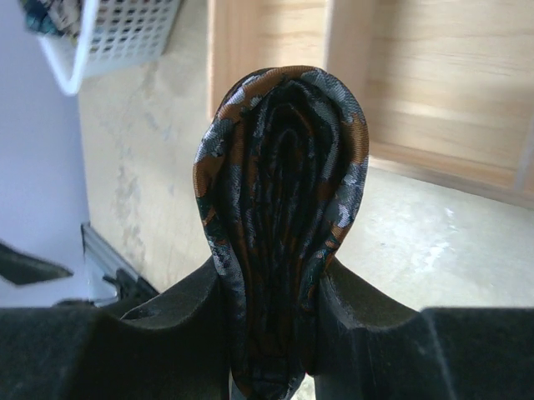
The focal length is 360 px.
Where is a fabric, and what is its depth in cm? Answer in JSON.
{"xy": [281, 162], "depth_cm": 9.5}
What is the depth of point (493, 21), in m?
0.181
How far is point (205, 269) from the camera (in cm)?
10.5
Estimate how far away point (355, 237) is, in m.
0.273
